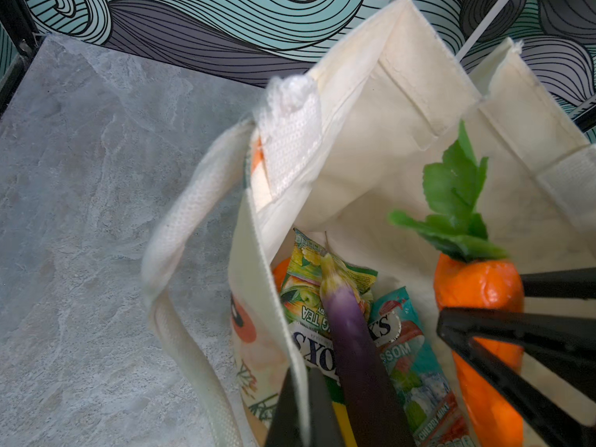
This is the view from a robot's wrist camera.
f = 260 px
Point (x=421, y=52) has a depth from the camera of 140 mm.
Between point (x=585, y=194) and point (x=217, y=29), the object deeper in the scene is point (x=217, y=29).
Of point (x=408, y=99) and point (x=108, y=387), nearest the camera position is point (x=408, y=99).
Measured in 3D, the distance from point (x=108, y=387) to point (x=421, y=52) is 379 mm.
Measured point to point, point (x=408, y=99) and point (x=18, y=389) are 408 mm apart.
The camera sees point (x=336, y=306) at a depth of 257 mm.
